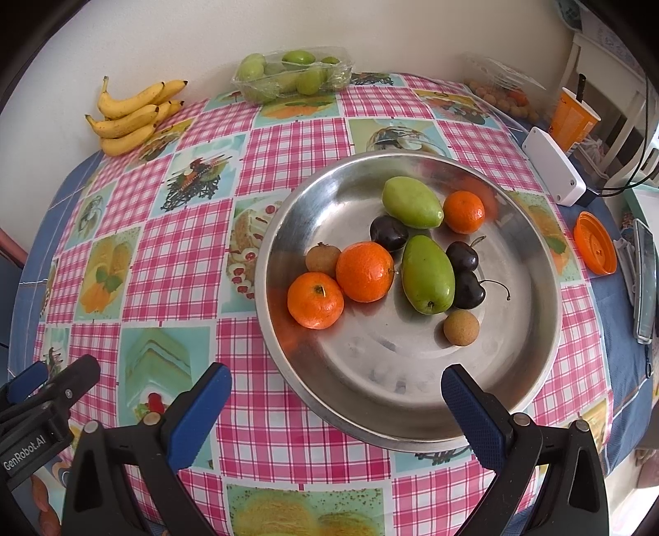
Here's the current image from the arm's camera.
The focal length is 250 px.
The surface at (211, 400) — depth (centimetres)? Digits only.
8.0
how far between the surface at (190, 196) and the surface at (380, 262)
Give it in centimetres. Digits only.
22.6
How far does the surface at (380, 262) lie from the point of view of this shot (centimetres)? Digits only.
15.7
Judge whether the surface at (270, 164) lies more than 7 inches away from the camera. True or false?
True.
